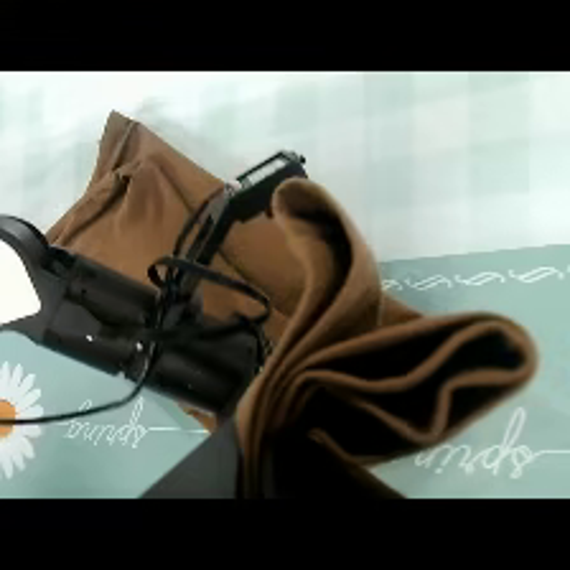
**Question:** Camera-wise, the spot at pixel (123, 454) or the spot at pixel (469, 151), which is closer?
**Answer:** Between the spot at pixel (123, 454) and the spot at pixel (469, 151), the one that comes first in depth is the spot at pixel (469, 151).

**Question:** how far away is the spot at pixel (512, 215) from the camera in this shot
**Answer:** Along the camera's viewing axis, the spot at pixel (512, 215) is 0.403 m out.

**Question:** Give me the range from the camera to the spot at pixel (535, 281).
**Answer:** The camera sees the spot at pixel (535, 281) at a depth of 0.389 m.

